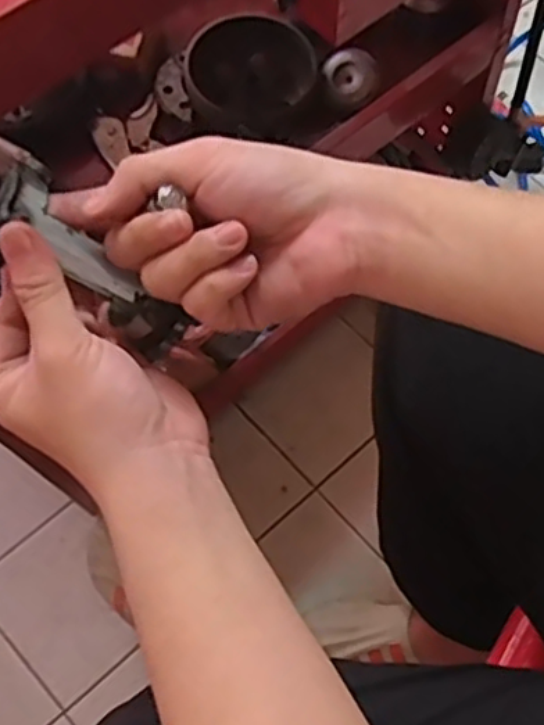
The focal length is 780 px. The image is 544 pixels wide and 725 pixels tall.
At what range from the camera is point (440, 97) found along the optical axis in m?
1.035

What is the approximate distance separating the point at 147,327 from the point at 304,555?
2.194 feet

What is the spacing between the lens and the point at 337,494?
1.039 meters

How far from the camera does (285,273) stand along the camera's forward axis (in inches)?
14.58

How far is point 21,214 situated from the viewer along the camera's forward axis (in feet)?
1.240

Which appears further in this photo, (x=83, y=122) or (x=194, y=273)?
(x=83, y=122)

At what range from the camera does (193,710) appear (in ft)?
1.090

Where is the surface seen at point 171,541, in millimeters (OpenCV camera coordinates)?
(-43, 80, 354)

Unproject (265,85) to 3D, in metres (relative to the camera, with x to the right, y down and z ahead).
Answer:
(-0.003, -0.299, 0.869)

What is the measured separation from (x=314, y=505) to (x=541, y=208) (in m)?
0.731

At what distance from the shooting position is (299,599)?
3.281 feet

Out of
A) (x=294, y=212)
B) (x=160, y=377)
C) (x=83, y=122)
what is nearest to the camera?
(x=294, y=212)

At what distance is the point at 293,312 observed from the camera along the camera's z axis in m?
0.379

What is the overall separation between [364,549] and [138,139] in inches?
22.25

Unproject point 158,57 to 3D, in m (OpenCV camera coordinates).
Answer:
(-0.120, -0.336, 0.906)

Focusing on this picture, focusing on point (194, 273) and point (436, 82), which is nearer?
point (194, 273)

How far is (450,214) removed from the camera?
0.362 m

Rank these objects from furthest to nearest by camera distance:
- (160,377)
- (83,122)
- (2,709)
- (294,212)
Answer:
(2,709), (83,122), (160,377), (294,212)

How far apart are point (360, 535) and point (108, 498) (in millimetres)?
701

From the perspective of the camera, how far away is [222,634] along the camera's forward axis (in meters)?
0.338

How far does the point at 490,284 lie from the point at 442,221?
0.123ft

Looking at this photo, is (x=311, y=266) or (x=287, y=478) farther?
(x=287, y=478)

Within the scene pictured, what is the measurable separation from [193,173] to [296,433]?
29.02 inches
